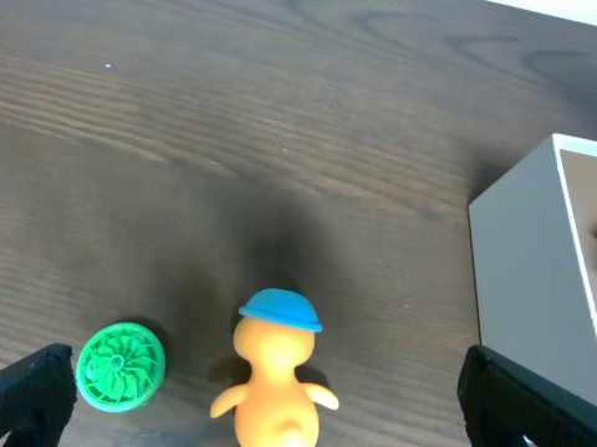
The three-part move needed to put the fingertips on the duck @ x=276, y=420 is one centimetre right, twelve centimetres down and eight centimetres forward.
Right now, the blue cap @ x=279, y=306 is sixteen centimetres from the gripper tips.
